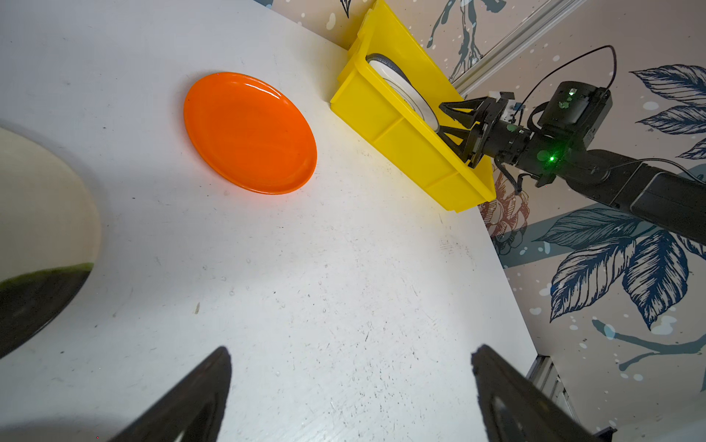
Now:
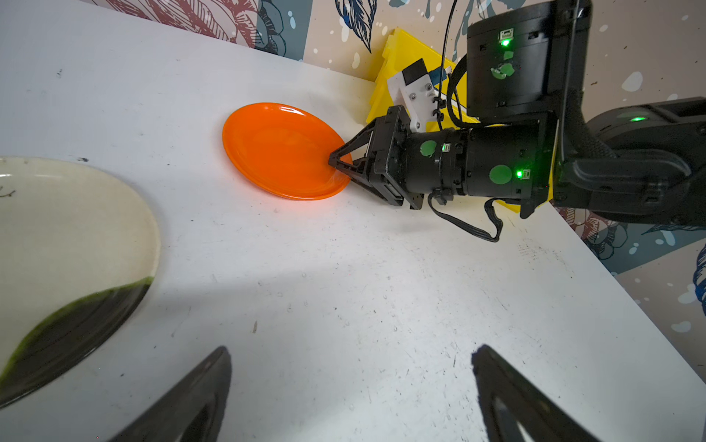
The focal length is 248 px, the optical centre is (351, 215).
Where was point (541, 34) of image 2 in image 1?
moved
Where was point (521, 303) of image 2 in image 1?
[429, 290]
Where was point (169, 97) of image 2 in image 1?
[102, 34]
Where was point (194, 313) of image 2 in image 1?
[137, 295]
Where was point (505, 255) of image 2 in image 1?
[427, 248]
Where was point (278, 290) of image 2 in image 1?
[222, 274]
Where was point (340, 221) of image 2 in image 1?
[290, 208]
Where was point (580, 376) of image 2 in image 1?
[456, 347]
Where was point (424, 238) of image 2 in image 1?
[363, 229]
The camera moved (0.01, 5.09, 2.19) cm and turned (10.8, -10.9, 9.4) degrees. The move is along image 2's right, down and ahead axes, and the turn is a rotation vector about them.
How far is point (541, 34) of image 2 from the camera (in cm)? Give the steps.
Same point in image 1: it moved, so can't triangulate
Depth ≈ 15.2 cm
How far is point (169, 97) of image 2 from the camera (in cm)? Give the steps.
Same point in image 1: (102, 34)
Lens distortion: small, but non-square pixels can throw off triangulation
Depth ≈ 28.1 cm
